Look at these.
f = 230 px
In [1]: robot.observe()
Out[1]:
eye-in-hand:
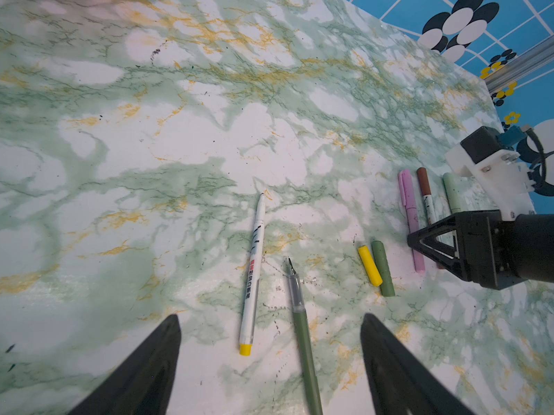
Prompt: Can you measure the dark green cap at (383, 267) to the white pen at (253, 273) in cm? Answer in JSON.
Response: {"result_cm": 15.7}

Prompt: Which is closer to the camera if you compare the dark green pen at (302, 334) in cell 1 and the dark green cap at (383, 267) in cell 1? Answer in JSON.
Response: {"result": "dark green pen"}

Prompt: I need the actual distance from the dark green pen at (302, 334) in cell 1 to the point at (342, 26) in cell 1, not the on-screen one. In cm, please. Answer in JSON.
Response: {"result_cm": 44.4}

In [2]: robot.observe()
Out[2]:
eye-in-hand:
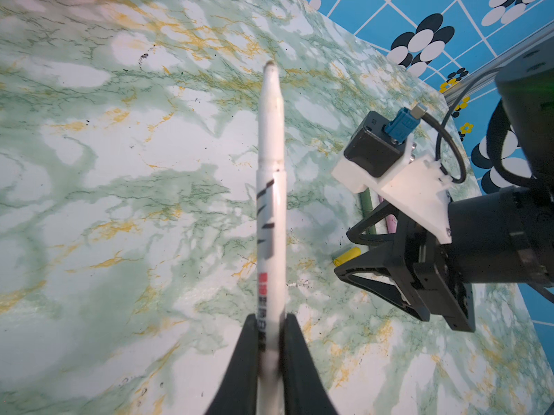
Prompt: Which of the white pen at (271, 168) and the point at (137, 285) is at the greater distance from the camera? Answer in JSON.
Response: {"result": "point at (137, 285)"}

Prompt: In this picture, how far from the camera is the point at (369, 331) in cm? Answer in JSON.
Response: {"result_cm": 27.6}

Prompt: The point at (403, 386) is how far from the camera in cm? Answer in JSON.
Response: {"result_cm": 28.0}

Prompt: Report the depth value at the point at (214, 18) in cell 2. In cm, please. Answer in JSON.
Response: {"result_cm": 28.2}

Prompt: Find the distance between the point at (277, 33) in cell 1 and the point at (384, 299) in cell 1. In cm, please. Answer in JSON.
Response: {"result_cm": 34.8}

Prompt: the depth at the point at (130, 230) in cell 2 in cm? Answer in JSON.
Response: {"result_cm": 17.5}

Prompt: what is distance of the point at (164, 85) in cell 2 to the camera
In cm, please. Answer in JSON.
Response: {"result_cm": 22.1}

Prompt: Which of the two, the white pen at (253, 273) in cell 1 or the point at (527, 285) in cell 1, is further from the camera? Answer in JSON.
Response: {"result": "point at (527, 285) in cell 1"}

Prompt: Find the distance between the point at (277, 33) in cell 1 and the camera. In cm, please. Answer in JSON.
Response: {"result_cm": 31.0}

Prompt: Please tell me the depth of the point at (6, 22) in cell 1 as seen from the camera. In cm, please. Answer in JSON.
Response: {"result_cm": 17.1}

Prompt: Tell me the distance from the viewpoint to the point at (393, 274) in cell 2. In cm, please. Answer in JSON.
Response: {"result_cm": 17.6}

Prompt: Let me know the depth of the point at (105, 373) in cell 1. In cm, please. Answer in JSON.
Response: {"result_cm": 15.5}

